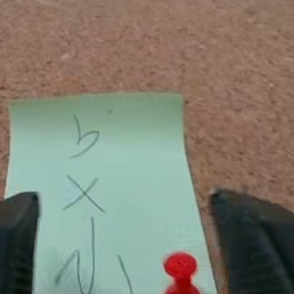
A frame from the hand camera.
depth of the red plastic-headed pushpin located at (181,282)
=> 10.9 cm.
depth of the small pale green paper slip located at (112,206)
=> 13.5 cm.
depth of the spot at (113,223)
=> 13.1 cm.
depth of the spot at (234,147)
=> 15.6 cm.
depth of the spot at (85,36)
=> 20.0 cm.
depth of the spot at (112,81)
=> 17.8 cm.
